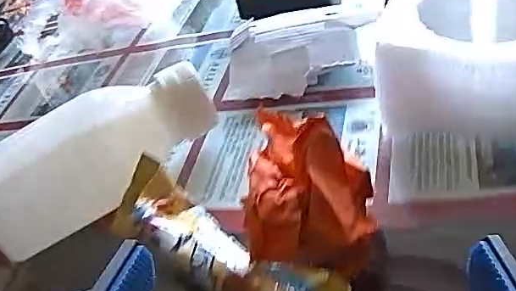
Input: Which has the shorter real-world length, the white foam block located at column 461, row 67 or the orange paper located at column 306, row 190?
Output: The orange paper.
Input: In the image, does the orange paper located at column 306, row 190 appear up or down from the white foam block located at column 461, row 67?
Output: Down.
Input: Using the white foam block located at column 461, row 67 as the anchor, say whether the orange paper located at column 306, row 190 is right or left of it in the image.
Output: Left.
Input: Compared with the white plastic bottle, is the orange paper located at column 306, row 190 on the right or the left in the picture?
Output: Right.
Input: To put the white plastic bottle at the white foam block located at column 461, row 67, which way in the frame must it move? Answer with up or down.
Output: Up.
